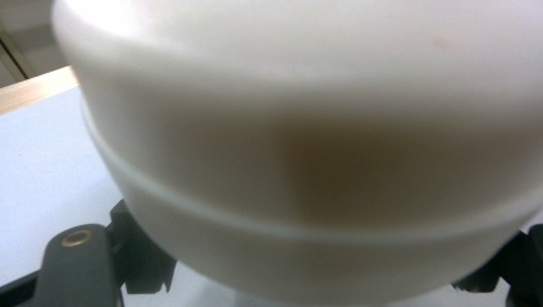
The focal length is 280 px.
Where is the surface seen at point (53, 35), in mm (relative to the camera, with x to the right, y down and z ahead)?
(-863, -469, 1089)

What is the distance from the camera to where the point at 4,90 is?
0.910 ft

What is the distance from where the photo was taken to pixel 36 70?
43.37 inches

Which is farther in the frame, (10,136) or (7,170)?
(10,136)

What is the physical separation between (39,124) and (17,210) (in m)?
0.081

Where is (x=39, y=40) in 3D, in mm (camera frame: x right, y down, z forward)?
(-896, -438, 1063)

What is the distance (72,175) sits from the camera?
0.542 feet

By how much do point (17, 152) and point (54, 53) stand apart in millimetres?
1250

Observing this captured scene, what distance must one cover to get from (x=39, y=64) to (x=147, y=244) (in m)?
1.418

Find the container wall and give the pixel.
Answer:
[307,159]

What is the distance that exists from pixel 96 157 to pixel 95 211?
0.044m

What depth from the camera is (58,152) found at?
7.04 inches

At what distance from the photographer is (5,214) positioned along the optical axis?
0.146 meters

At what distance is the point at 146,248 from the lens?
0.222 feet

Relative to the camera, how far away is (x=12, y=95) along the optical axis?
10.68 inches

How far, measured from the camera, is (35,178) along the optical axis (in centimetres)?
16.4

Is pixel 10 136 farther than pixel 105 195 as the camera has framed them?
Yes
